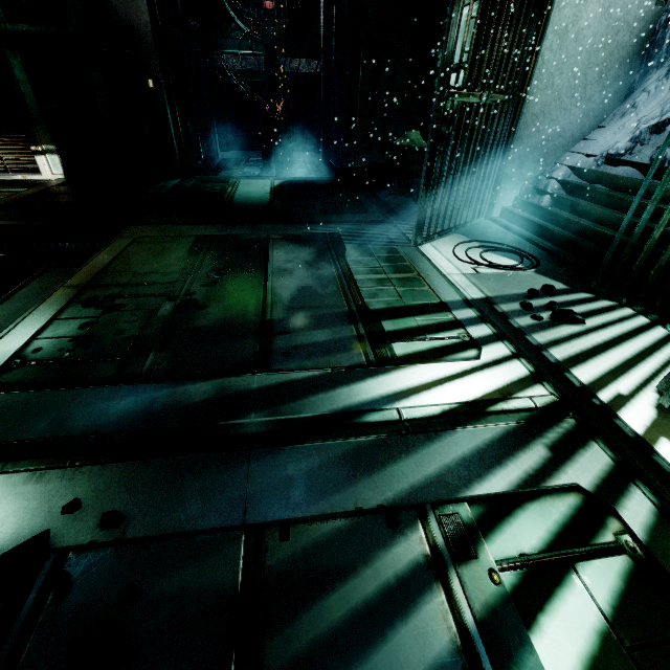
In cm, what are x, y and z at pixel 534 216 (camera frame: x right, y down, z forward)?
(272, -162, 457)

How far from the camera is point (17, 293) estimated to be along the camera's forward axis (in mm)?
2980

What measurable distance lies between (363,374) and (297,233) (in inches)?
107

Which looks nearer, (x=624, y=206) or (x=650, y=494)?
(x=650, y=494)

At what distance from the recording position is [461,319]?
268 cm

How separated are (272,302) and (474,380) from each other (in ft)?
5.44

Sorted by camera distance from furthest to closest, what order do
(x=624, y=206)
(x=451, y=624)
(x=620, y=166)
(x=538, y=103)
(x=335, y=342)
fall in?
(x=538, y=103), (x=620, y=166), (x=624, y=206), (x=335, y=342), (x=451, y=624)

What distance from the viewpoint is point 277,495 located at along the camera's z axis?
1.44 meters

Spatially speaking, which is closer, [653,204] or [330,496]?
[330,496]

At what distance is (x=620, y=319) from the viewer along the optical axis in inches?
108

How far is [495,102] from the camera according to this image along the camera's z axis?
3.83 m

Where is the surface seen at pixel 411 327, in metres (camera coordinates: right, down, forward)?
(0.59, -0.06, 2.56)

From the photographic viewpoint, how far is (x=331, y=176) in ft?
27.1

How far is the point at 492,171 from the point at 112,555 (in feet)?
17.4

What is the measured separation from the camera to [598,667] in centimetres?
102

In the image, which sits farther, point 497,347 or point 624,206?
point 624,206

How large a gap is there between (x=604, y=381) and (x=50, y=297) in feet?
13.6

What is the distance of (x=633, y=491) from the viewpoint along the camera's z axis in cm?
150

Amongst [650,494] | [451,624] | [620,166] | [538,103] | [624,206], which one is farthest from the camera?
[538,103]

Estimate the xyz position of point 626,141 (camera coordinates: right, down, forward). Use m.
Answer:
(3.48, -2.31, 4.00)

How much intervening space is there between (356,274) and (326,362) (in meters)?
1.42

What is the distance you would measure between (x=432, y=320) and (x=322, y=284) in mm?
1057

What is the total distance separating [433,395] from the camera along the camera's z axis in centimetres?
197
